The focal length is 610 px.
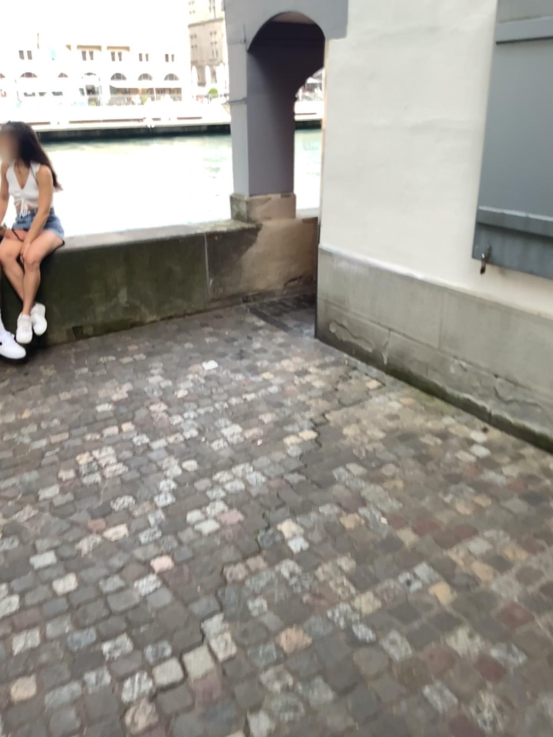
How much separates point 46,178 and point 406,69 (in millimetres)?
2667

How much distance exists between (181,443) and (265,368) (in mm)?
997

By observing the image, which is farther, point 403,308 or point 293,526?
point 403,308

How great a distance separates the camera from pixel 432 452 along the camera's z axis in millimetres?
2961

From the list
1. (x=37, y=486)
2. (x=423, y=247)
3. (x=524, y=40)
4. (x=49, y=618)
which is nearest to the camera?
(x=49, y=618)

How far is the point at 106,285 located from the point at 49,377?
1.01 metres

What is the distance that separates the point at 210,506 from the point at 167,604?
1.88 feet

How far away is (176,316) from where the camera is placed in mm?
4980

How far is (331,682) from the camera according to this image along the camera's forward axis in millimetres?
1777

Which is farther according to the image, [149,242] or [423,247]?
[149,242]

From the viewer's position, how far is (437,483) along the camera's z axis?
2711 millimetres

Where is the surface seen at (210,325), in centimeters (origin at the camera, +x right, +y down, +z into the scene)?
(-51, -28, 479)

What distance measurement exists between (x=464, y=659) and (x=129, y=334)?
3465mm

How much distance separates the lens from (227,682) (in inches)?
70.7

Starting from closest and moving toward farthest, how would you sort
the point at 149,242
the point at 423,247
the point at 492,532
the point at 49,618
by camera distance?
the point at 49,618
the point at 492,532
the point at 423,247
the point at 149,242

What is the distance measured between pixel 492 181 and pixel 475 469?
1358 mm

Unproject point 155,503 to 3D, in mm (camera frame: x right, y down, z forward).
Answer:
(-526, 630, 2678)

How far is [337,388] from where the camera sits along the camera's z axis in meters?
3.67

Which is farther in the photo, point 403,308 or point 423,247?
point 403,308

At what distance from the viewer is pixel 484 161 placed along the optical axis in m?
2.96

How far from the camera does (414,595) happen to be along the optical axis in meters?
2.09

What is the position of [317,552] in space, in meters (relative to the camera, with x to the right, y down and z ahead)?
(0.16, 0.73, 2.32)

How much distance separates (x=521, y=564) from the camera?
2.20 metres
